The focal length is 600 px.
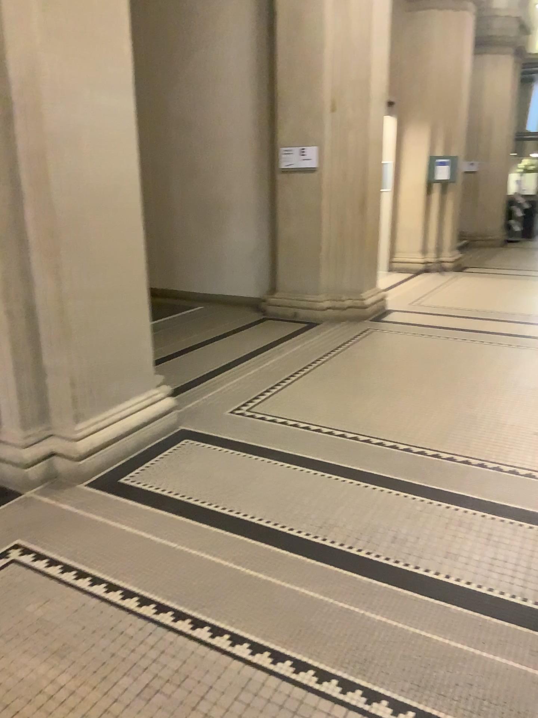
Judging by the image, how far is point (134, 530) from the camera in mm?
2645

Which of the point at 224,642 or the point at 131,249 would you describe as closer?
the point at 224,642

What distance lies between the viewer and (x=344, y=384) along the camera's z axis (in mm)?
4480

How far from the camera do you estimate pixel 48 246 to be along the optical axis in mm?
2930

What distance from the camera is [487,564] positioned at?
238cm

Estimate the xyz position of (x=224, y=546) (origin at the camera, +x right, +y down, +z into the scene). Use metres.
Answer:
(-0.19, 0.83, 2.53)

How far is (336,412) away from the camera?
3.97 m

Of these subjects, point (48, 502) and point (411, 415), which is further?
point (411, 415)

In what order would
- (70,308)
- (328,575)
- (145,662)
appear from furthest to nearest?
(70,308) > (328,575) > (145,662)

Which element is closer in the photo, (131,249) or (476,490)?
(476,490)

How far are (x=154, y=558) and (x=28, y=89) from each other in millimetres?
2147

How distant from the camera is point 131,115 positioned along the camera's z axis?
10.2ft

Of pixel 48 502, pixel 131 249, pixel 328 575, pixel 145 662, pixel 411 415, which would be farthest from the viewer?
pixel 411 415

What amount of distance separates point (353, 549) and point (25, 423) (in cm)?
182

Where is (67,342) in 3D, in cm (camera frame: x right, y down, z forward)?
(-104, -5, 310)

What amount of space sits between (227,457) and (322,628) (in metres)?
1.42

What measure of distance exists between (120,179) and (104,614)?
2.10 metres

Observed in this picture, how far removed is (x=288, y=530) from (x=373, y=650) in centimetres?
76

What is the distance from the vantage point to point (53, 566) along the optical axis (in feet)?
7.87

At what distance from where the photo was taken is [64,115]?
2.82 m

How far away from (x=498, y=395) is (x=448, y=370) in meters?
0.60

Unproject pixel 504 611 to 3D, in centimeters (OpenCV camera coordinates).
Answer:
(84, 92, 211)

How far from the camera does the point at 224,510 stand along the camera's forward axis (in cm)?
282
